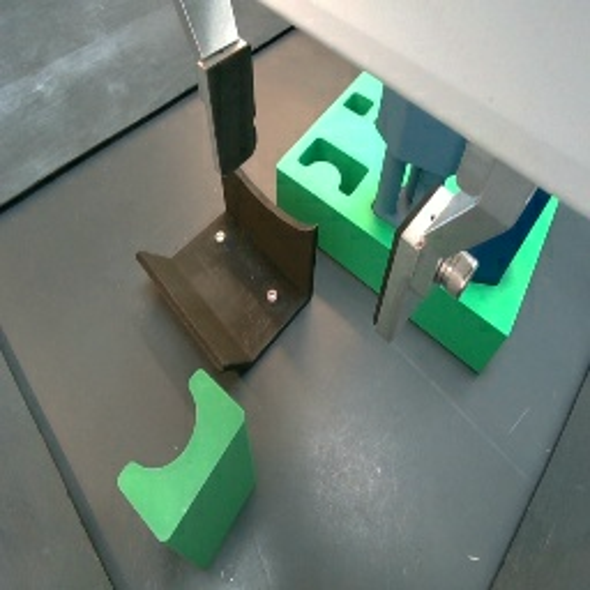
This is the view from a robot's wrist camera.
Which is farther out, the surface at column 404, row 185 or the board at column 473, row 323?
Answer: The more distant is the surface at column 404, row 185.
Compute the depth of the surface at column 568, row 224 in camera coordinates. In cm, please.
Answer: Somewhere near 38.9 cm.
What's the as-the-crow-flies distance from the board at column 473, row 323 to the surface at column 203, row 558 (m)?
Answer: Roughly 0.236 m.
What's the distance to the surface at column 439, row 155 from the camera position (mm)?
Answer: The surface at column 439, row 155 sits about 249 mm away.
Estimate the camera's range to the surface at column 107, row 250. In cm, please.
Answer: That's 36.4 cm.
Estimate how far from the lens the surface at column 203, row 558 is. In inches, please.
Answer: Looks like 8.9 in.
